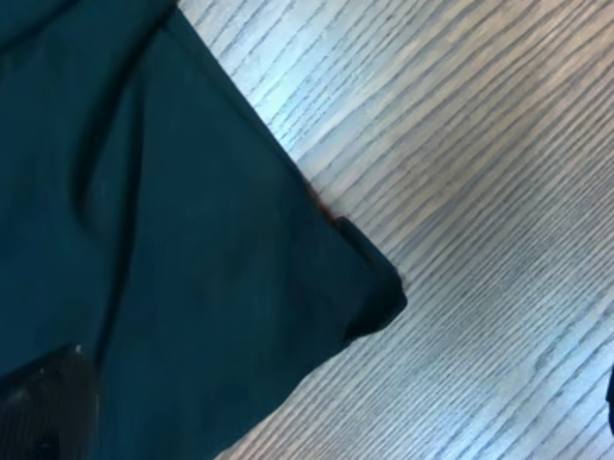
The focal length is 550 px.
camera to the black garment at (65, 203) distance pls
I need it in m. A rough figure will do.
0.29
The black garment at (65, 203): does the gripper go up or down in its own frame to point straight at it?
down
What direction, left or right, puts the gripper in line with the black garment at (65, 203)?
left
